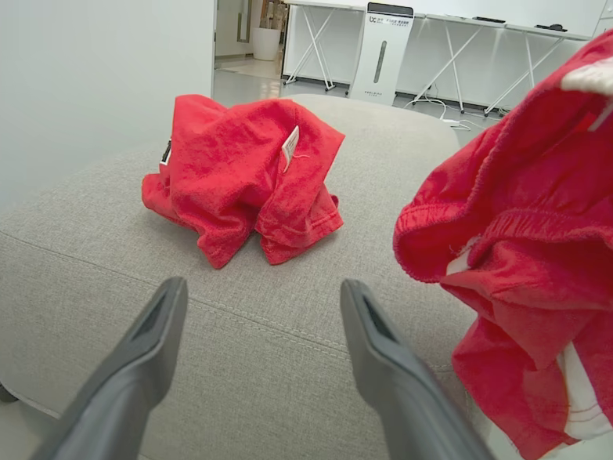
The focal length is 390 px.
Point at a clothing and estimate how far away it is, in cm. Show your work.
Location: (236, 182)
Edges: (240, 248), (247, 104)
Span in the image = sqrt((247 - 240)^2 + (248 - 104)^2) = 144 px
Physical span ≈ 11.9 cm
Depth = focal length * physical span / span in the image = 390 * 11.9 / 144 = 32.2 cm
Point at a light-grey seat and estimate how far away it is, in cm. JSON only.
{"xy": [264, 436], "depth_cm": 31.1}
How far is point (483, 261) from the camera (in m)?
0.180
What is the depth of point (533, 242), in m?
0.156
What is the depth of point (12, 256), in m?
0.379
